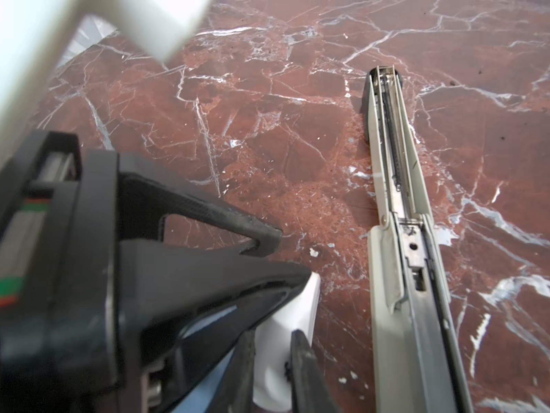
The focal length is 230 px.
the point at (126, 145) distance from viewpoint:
0.239 meters.
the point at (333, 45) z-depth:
0.283 meters.
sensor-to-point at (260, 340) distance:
0.098 meters.
